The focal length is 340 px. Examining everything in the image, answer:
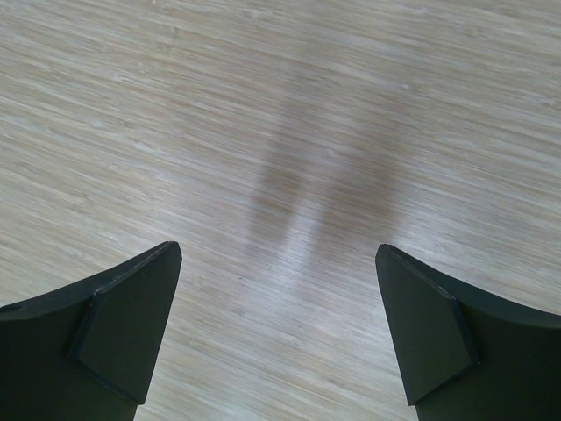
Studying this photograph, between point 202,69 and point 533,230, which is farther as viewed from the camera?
point 202,69

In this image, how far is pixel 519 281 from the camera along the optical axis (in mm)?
202

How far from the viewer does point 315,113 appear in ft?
0.698

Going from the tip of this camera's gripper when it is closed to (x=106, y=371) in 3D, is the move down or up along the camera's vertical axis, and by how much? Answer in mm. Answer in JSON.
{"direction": "down", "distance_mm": 25}

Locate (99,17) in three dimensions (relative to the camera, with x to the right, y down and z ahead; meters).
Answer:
(-0.125, -0.132, 0.232)

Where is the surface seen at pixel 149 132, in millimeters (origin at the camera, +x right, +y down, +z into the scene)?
(-92, -53, 236)

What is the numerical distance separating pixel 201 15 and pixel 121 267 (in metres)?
0.179

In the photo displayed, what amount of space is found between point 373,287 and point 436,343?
0.130 metres

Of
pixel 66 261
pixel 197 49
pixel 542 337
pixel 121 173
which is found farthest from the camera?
pixel 66 261

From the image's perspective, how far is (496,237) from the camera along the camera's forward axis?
0.202 metres

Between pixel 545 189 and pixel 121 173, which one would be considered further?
pixel 121 173

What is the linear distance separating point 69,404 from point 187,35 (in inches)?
8.43

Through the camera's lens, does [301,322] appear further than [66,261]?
No

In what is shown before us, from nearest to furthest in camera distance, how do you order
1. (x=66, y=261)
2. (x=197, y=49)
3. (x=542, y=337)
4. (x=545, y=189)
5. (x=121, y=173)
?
(x=542, y=337) → (x=545, y=189) → (x=197, y=49) → (x=121, y=173) → (x=66, y=261)

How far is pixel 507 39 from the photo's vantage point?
187 millimetres

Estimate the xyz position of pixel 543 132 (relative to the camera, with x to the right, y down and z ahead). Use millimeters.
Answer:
(146, -43, 189)

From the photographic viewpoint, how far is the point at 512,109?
191 mm

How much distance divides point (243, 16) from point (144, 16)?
0.226 ft

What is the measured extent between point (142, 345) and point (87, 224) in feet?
0.590

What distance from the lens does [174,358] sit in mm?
258

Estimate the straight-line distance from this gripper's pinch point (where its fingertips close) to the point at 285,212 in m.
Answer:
0.078

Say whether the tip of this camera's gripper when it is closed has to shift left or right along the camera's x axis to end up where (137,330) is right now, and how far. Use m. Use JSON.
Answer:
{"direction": "left", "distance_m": 0.043}

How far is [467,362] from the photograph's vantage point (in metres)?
0.077

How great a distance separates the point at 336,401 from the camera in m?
0.237

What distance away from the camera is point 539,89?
0.187 metres

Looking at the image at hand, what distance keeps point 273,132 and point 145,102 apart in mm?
93

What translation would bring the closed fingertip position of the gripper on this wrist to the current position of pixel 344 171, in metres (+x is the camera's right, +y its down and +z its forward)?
(0.042, -0.042, 0.065)
